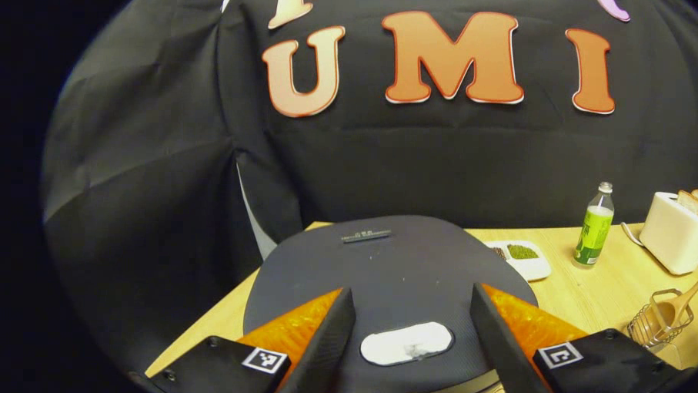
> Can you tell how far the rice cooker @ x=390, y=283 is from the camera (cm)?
Approximately 17.3 centimetres.
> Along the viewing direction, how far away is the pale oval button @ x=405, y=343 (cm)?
I'd say 11.6 centimetres.
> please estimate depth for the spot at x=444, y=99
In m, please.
Around 0.550 metres.
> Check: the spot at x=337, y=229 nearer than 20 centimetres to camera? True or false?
False.
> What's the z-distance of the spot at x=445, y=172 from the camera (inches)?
I'd say 24.7 inches.
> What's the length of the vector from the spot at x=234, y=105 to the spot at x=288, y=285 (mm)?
Approximately 971 millimetres.
